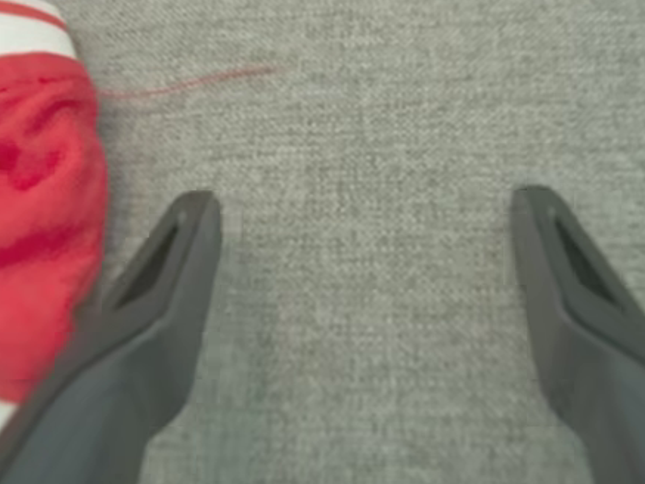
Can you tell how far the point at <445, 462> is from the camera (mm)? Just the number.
96
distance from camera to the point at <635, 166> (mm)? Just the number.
104
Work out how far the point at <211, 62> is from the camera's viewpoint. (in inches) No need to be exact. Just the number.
5
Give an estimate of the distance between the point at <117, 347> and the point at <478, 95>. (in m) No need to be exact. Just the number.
0.07
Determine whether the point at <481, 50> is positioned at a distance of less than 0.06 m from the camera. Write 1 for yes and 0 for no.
0
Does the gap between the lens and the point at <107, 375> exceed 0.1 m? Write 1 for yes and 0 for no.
0
